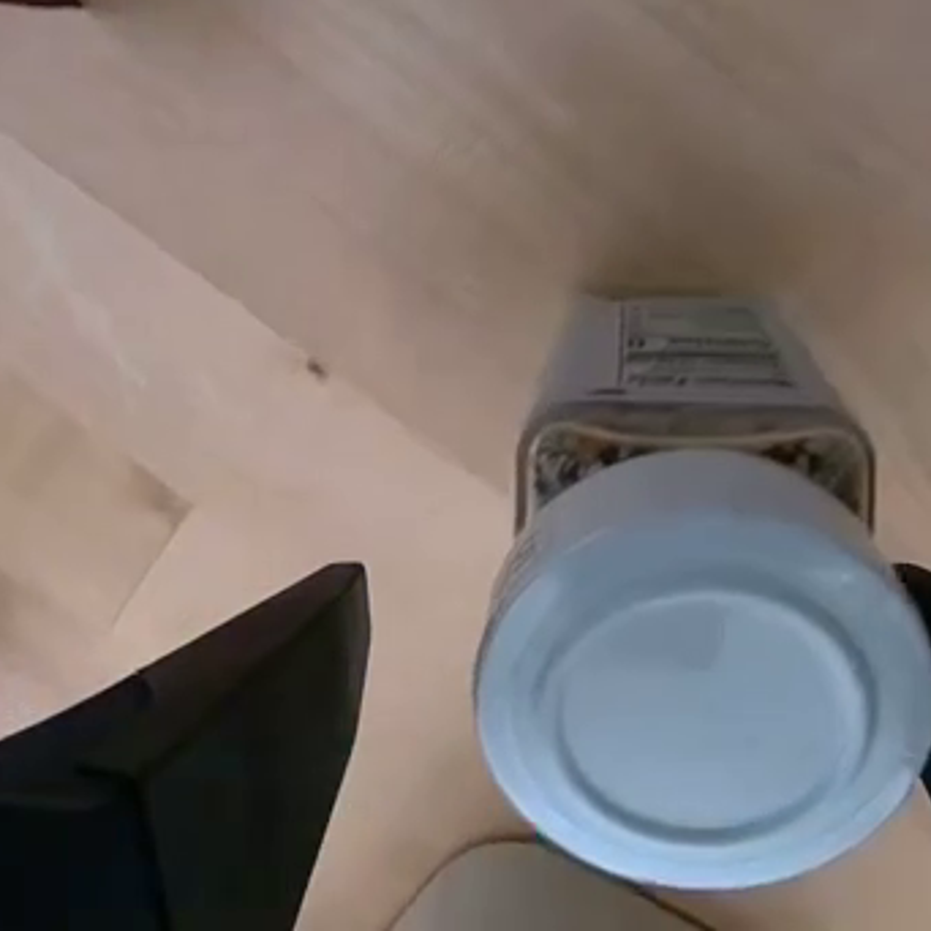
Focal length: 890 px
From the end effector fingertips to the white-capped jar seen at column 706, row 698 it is 0.03m.
